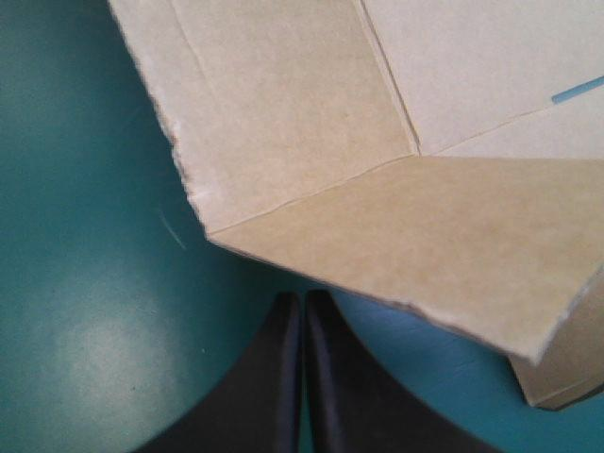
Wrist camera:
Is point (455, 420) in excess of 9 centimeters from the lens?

yep

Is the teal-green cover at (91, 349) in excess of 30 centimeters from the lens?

nope

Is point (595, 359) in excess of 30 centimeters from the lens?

nope

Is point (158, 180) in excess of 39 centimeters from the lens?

nope

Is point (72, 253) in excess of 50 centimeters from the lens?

nope

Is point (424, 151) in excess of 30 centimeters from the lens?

nope

